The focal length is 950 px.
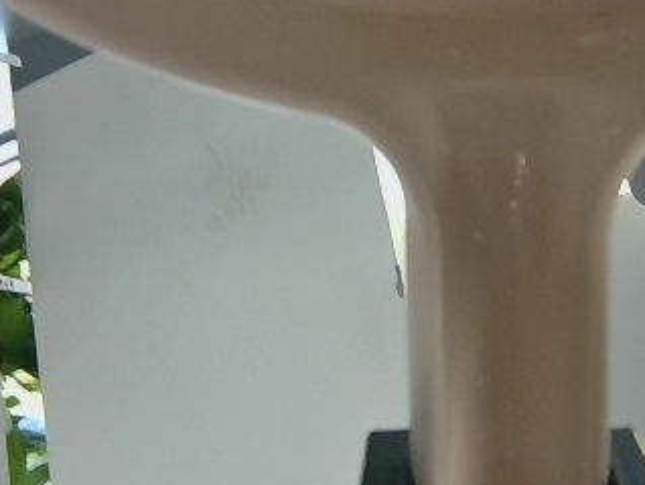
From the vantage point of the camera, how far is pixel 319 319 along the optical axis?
5.804ft

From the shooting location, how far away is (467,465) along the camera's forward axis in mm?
131

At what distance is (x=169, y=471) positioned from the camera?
191.0 cm

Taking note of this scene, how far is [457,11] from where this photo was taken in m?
0.174

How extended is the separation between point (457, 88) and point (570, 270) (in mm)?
31

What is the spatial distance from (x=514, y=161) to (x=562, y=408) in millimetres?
35

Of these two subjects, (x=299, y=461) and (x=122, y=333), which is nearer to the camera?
(x=299, y=461)

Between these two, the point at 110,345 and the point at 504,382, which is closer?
the point at 504,382

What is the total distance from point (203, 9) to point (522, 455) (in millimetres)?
87

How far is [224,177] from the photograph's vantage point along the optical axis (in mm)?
1938

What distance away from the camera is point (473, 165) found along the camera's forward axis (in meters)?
0.131

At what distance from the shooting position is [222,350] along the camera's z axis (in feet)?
6.174

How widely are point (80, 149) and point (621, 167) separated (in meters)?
2.128

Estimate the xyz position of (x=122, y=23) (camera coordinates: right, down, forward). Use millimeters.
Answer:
(-29, -32, 143)

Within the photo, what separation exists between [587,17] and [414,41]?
0.033m

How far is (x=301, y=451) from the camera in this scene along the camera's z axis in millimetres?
1751

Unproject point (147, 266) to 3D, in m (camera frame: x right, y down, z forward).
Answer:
(-0.358, 0.050, 2.016)

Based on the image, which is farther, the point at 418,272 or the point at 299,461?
the point at 299,461

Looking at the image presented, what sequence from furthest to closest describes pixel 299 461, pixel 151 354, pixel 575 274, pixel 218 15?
pixel 151 354 > pixel 299 461 > pixel 218 15 > pixel 575 274

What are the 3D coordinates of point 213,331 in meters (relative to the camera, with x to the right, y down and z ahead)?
(-0.210, 0.175, 1.900)

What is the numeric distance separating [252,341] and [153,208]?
385 millimetres

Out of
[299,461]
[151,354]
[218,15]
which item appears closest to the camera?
[218,15]

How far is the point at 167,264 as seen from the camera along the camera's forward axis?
198.6 centimetres
